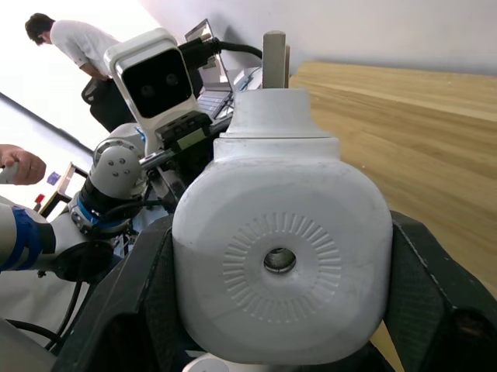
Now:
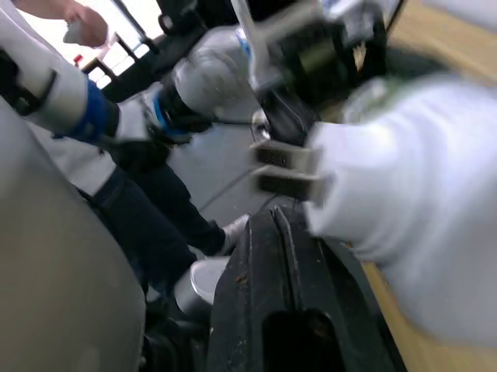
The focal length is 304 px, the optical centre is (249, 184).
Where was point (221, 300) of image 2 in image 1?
on the gripper
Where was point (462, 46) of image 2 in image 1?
[357, 81]
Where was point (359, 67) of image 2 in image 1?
hidden
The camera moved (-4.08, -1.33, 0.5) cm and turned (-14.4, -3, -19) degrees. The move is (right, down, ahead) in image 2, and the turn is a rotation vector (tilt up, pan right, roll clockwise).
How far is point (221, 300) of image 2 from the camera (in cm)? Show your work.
Match in image 1: it moves with the camera, so can't triangulate
Estimated depth: about 6.6 cm
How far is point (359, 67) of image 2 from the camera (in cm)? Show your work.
Match in image 1: hidden, so can't triangulate
Estimated depth: about 15.9 cm
